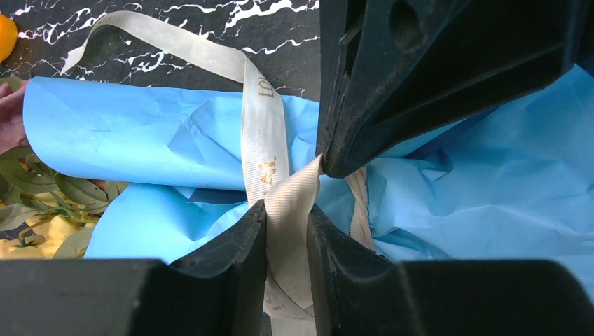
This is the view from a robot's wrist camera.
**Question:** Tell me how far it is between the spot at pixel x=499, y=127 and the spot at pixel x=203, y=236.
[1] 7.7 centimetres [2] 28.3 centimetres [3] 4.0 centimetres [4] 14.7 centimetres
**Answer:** 4

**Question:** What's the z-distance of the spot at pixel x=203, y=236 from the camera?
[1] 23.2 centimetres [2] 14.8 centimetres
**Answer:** 2

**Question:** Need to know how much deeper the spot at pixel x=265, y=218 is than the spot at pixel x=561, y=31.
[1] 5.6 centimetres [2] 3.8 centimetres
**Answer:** 1

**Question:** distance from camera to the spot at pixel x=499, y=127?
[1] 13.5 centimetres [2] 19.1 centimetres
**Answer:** 1

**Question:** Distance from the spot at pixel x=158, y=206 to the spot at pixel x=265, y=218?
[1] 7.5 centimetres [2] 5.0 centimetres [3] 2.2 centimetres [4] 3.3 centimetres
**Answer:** 1

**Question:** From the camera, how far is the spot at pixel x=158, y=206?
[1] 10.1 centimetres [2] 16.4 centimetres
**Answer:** 2

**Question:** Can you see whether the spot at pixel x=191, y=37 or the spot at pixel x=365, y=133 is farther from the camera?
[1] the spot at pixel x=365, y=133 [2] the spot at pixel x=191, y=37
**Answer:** 2

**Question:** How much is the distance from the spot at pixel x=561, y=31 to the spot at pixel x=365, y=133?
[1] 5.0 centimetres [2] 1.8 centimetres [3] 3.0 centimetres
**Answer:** 1

